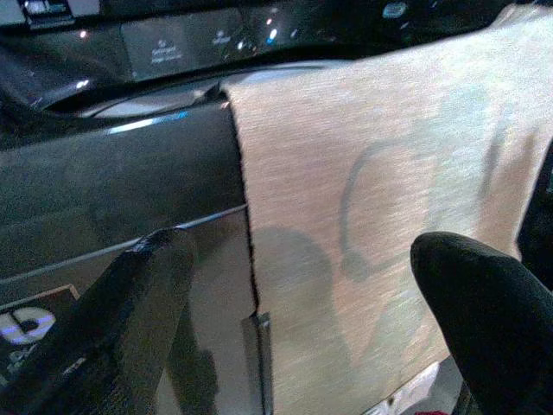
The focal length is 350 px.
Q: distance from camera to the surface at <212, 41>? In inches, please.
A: 21.5 in
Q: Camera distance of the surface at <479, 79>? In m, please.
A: 0.230 m
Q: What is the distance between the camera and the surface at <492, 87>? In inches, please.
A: 9.5 in
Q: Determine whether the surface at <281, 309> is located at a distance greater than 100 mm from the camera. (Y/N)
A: Y
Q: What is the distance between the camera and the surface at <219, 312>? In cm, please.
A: 20.7 cm
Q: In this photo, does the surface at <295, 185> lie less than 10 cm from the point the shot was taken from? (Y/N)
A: N
